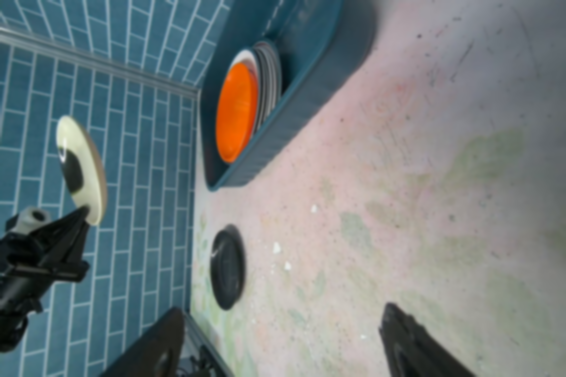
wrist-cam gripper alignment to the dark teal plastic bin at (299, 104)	right 1.1 in, up 2.2 in
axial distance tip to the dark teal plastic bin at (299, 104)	7.9 in
